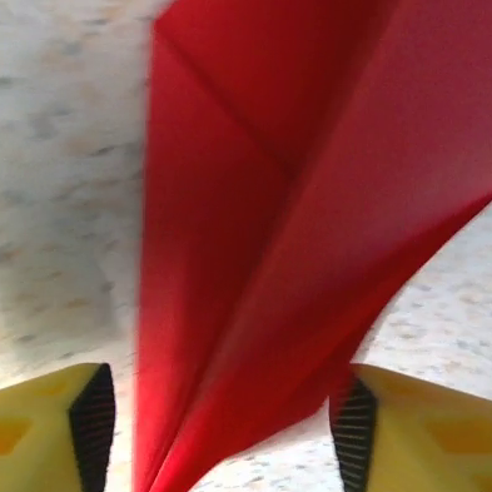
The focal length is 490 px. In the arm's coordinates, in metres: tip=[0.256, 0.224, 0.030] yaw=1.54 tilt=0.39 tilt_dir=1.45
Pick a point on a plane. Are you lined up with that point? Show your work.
Plane: at (316, 175)
Where the gripper would land: (193, 332)
Gap right in the picture ≈ 0.028 m
Gap up in the picture ≈ 0.033 m
Picture right, in the arm's axes = (cos(yaw), sin(yaw)) = (cos(1.54), sin(1.54)) = (0.031, 1.000)
Picture up, in the arm's axes = (-sin(yaw), cos(yaw)) = (-1.000, 0.031)
Move = gap right × picture right + gap up × picture up = 0.028 × (0.031, 1.000) + 0.033 × (-1.000, 0.031) = (-0.032, 0.029) m
Goal = tip + move = (0.256, 0.224) + (-0.032, 0.029) = (0.224, 0.253) m
Distance to move = √((-0.032)² + 0.029²) = 0.043 m
Lined up (within 0.02 m)? 0.043 ≥ 0.02, so no
